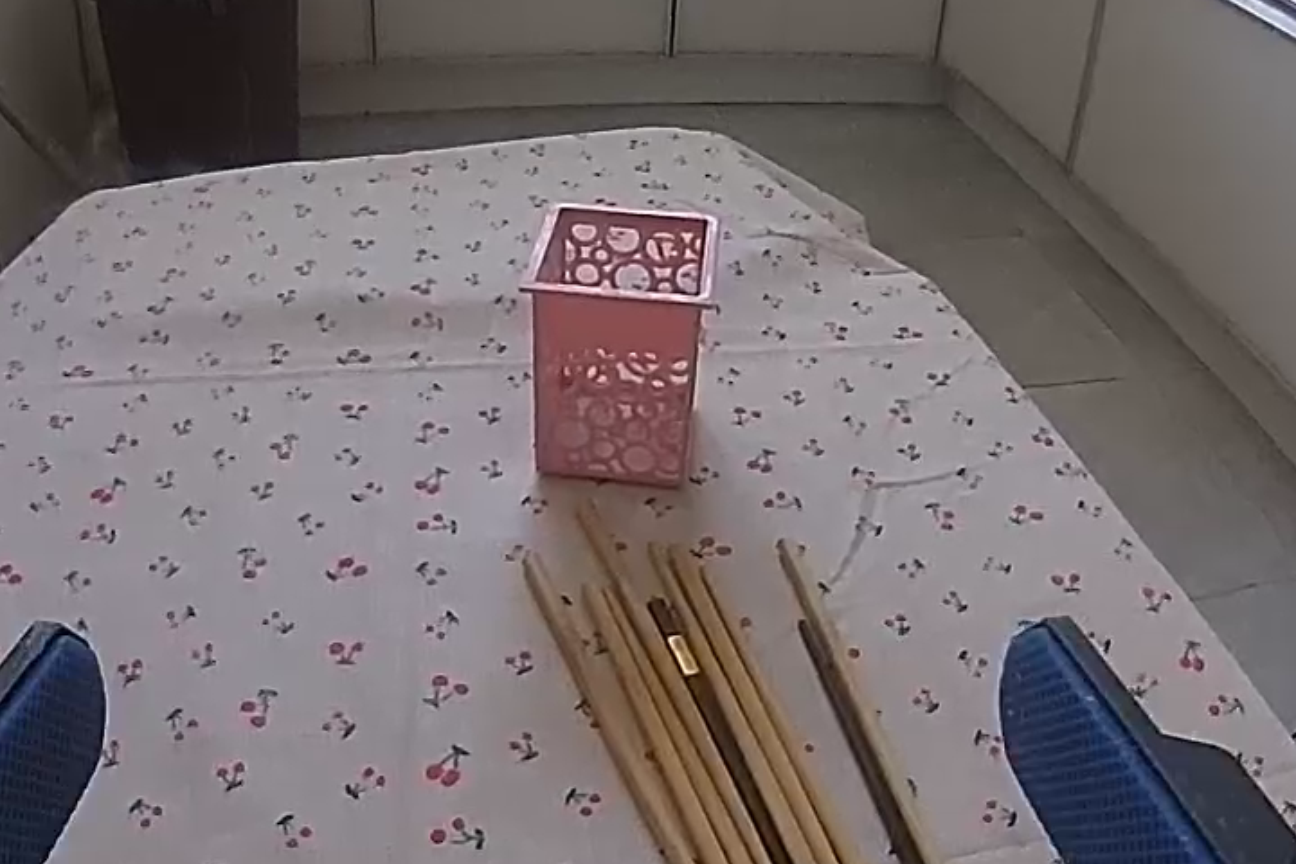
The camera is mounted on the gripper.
Does the pink perforated holder measure less than 110 millimetres from side to side? True or false?
Answer:
true
Work out how far the cherry-print tablecloth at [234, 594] is from the camera's viewpoint.
Answer:
429 millimetres
What's the overall length of the pink perforated holder?
Answer:
123 millimetres
In terms of depth, which comes first from the camera: the dark waste bin or the pink perforated holder?
Answer:
the pink perforated holder
Please estimate how far the pink perforated holder at [621, 366] lies from the dark waste bin at [195, 44].
Answer:
832 millimetres
